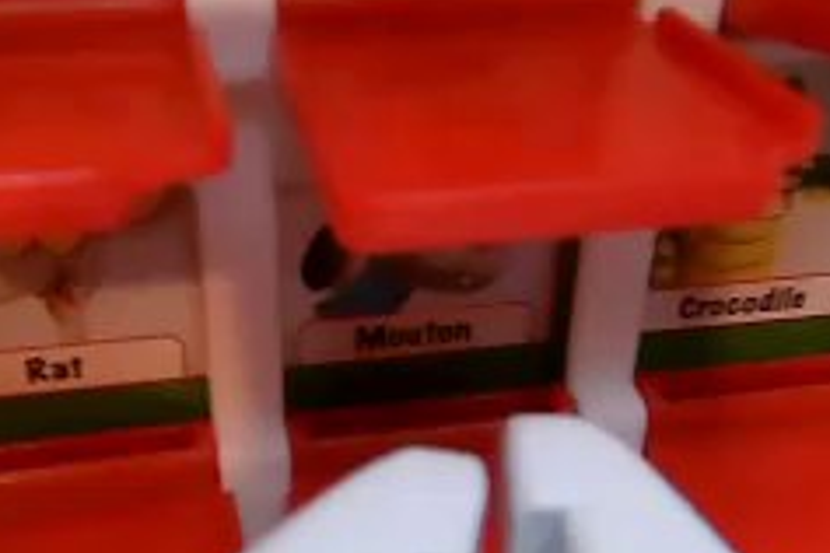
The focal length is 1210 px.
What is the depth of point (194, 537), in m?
0.095
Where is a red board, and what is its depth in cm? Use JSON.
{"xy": [481, 99], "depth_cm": 6.7}
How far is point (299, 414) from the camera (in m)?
0.108
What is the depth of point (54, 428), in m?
0.106
